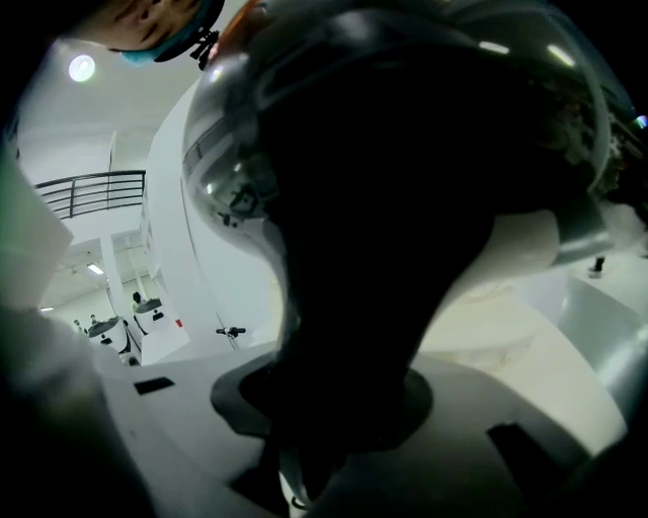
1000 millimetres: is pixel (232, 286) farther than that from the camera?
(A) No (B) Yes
(A)
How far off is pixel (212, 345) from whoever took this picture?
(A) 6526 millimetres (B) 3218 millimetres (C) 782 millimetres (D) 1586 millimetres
(C)
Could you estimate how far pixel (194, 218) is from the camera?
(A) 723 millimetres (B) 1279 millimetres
(A)
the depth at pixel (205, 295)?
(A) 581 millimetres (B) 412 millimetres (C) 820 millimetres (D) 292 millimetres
(C)
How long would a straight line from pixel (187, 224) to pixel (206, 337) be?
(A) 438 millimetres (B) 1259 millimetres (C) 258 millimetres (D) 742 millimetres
(D)
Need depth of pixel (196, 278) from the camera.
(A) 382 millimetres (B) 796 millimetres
(B)
